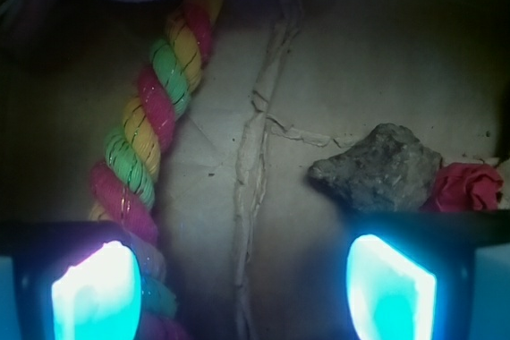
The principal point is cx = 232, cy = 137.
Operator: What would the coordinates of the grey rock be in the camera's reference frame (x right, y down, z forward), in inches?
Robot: (1.9, 0.4, 3.6)
